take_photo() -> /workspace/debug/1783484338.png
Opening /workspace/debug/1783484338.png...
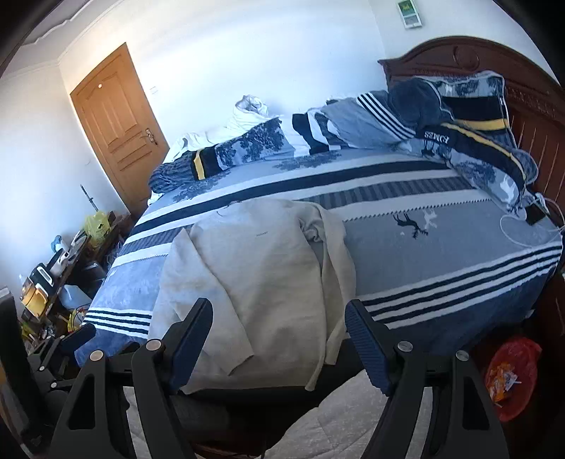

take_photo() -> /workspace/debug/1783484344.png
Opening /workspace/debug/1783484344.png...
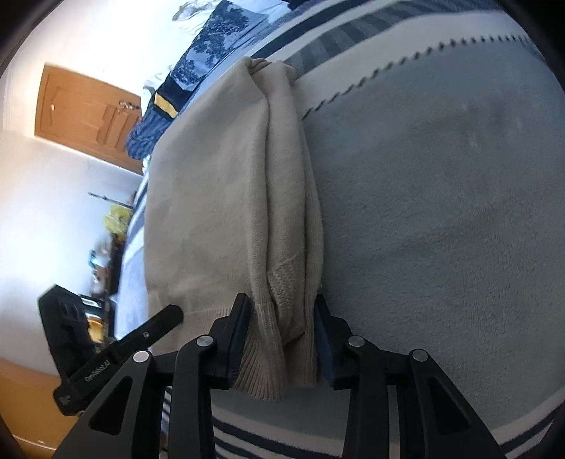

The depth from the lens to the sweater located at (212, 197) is 17.0 cm.
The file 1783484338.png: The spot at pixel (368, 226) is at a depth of 53.7 cm.
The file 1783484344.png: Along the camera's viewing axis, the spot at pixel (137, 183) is 217.4 cm out.
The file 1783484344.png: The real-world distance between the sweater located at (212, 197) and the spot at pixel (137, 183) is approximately 269.6 cm.
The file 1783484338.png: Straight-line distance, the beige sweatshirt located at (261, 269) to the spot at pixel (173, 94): 211.1 cm.
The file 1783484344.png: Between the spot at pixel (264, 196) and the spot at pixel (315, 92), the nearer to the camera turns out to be the spot at pixel (264, 196).
